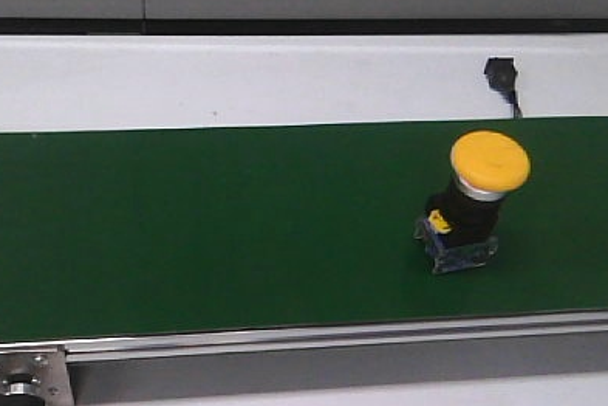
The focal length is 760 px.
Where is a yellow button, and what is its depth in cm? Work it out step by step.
Pixel: (489, 161)
Edges: (450, 161), (528, 161)
Apparent span = 528 − 450 = 78 px
Actual span ≈ 3.7 cm
Depth = focal length × actual span ÷ apparent span = 760 × 3.7 ÷ 78 = 36.1 cm
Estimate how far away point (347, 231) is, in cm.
42.9
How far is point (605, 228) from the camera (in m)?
0.442
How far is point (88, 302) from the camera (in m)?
0.391
